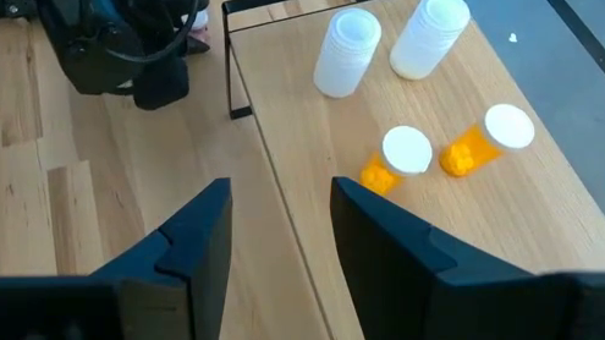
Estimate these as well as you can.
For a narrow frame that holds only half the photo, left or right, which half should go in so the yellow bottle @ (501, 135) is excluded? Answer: Left
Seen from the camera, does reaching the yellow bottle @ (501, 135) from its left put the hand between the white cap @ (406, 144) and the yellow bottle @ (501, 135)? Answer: Yes
